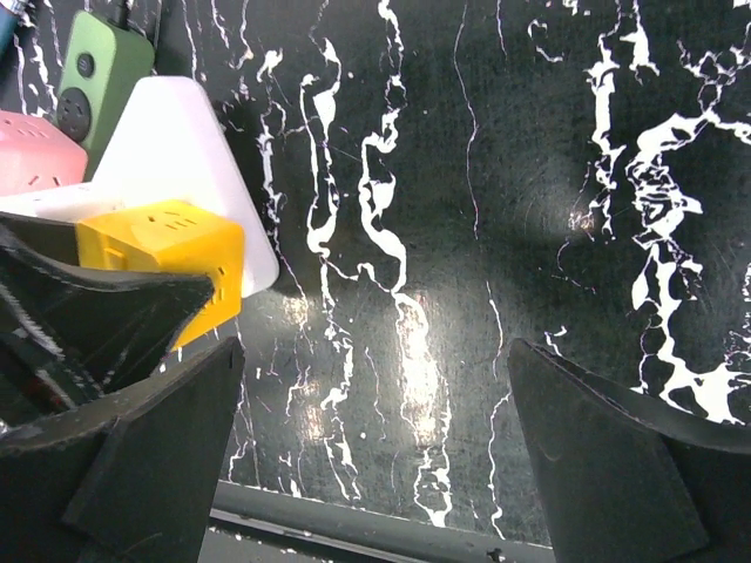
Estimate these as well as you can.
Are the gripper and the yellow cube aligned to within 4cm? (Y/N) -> N
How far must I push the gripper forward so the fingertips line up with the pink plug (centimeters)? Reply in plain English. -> The approach-axis offset between the TCP and the pink plug is 16.7cm.
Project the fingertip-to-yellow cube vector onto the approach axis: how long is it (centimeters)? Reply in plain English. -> For the fingertips to be even with the yellow cube, the arm must advance 8.3cm.
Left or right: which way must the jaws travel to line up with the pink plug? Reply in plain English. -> To reach the pink plug, the hand has to go left.
